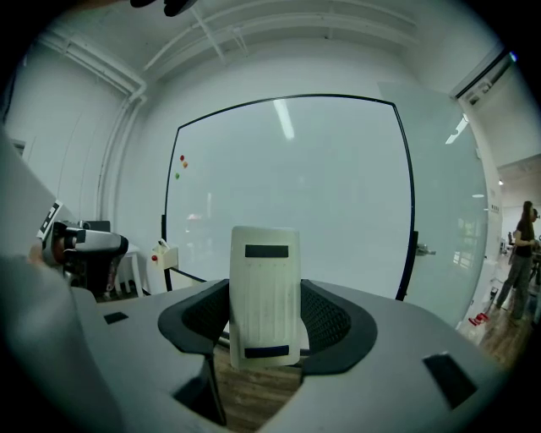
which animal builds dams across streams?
Beavers build dams across streams using branches and mud.
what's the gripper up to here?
It's not clear, but the gripper seems to be pointed toward a blank whiteboard with no obvious work underway.
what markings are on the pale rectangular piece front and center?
It has a dark rectangular patch near the top and another near the bottom, with faint vertical ridges between them.
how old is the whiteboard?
Can't tell from the photo.
What depth does the camera see the surface at (x=331, y=109) at, in mm? A rough figure will do.
406mm
Relative to the camera, is the spot near (x=265, y=293) nearer than the whiteboard near (x=287, y=177)?
yes
